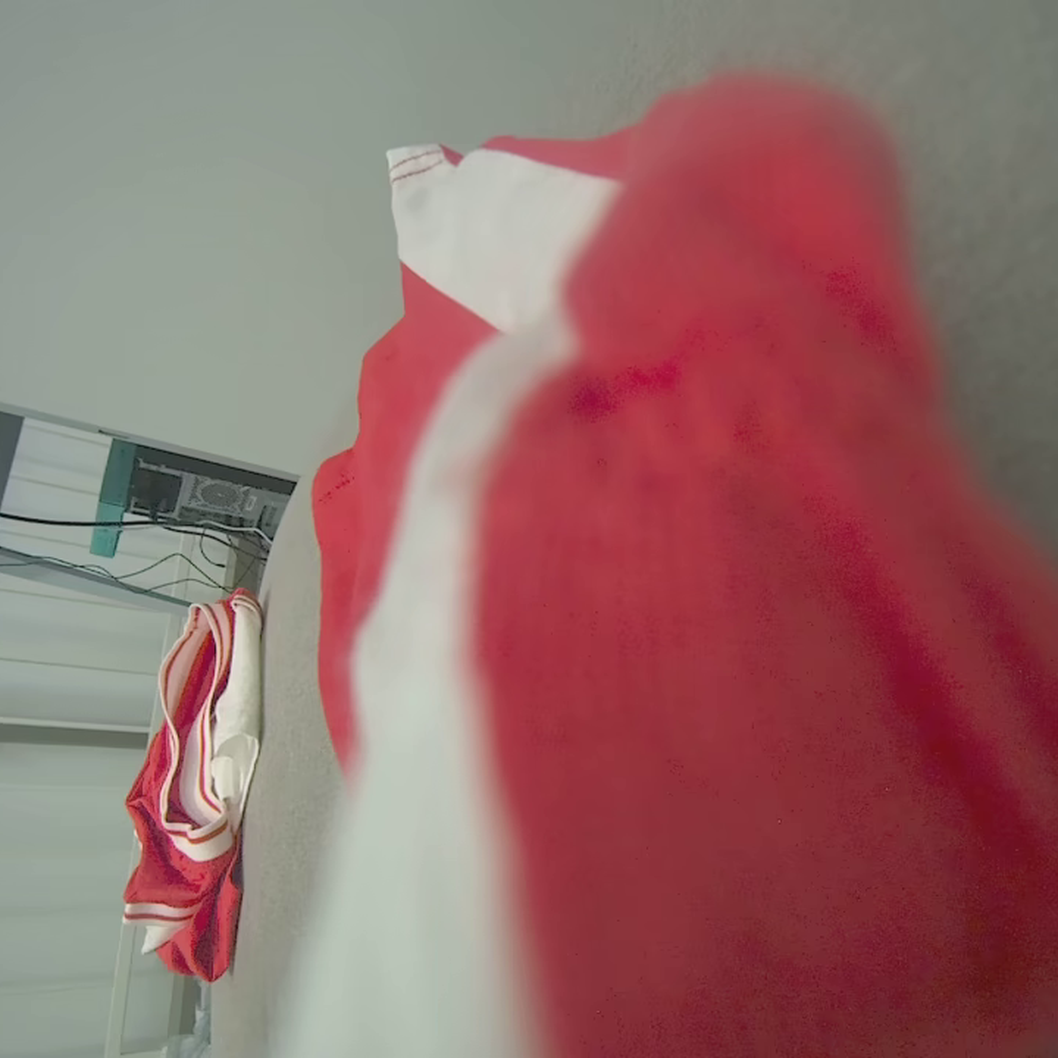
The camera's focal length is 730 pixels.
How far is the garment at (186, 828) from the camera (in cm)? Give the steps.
Real size ≈ 20.9 cm
Edges: (170, 967), (212, 603)
Apparent size = sqrt((212 - 170)^2 + (967 - 603)^2) = 366 px
Distance = focal length * real size / apparent size = 730 * 20.9 / 366 = 41.7 cm
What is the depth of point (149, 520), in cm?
124.7
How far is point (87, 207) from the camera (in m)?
0.617
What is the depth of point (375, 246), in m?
0.669
